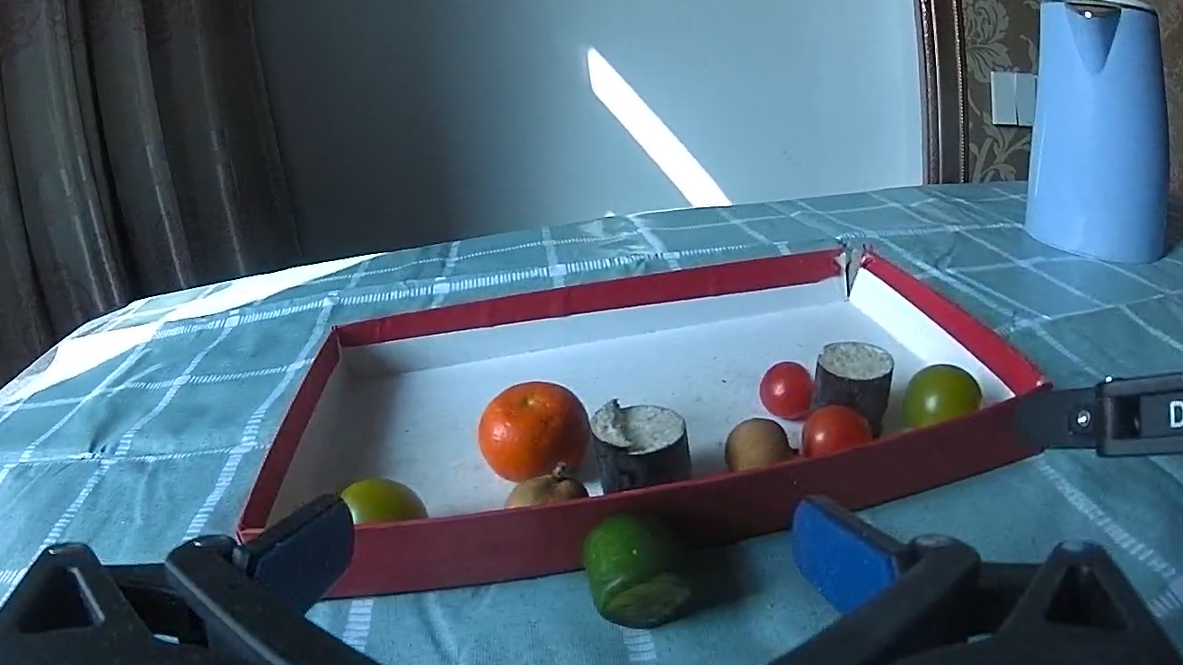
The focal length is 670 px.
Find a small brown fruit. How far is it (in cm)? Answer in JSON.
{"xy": [756, 444], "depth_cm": 24.0}
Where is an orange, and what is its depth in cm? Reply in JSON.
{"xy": [532, 424], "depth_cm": 25.5}
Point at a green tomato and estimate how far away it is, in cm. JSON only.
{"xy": [941, 391], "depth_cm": 24.4}
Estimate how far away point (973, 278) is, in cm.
42.4
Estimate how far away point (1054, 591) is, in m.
0.070
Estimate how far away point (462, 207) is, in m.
1.256
